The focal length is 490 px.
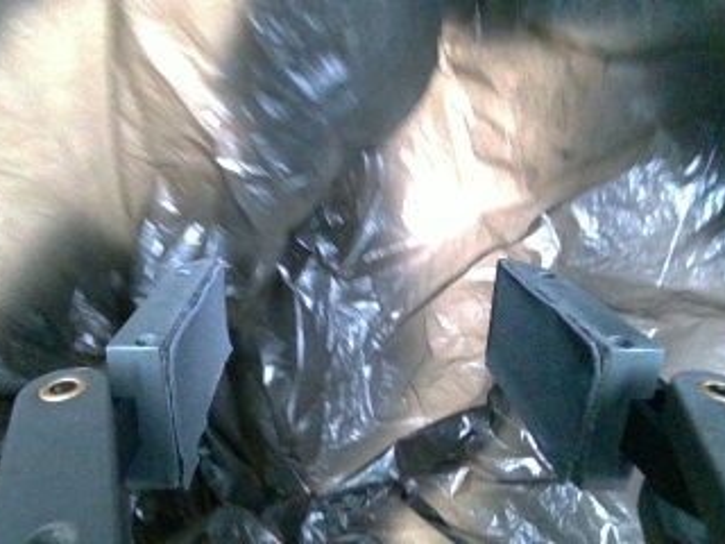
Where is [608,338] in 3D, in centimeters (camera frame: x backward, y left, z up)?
(-7.8, -3.7, -1.0)

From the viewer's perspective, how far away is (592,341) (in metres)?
0.079

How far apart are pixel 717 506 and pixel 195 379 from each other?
0.242 ft

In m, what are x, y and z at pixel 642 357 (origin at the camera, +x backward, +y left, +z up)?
(-0.076, -0.041, -0.012)

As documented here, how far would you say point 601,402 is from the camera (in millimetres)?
78

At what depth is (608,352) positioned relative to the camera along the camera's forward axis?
7.6 cm

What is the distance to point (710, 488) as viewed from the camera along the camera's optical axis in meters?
0.058

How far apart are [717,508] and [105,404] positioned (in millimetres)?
73

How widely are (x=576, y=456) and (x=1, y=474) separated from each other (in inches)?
3.17

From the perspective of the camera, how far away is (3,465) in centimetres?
5.2

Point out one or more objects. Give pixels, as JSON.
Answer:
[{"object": "crumpled bag", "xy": [350, 227]}]

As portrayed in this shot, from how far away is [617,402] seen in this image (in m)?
0.078

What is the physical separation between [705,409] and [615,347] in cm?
1.3

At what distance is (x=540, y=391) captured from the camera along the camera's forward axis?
0.093 metres

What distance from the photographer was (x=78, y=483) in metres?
0.050
